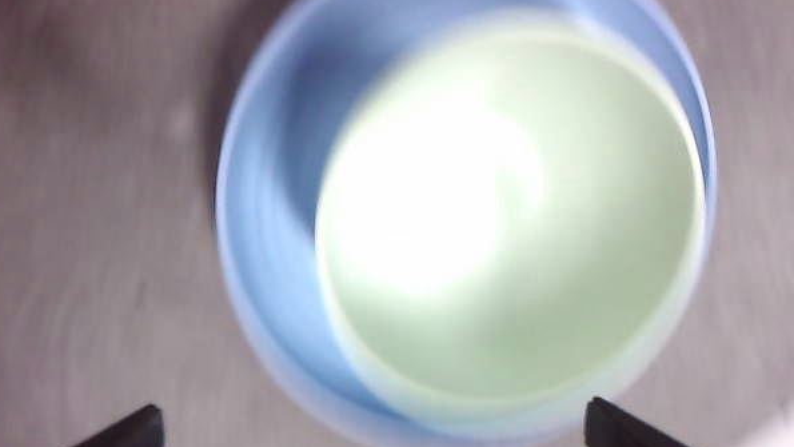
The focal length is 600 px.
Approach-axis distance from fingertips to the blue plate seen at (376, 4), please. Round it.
0.13 meters.

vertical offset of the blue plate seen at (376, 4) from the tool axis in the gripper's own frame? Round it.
0.08 meters up.

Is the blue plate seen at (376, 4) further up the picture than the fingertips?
Yes.

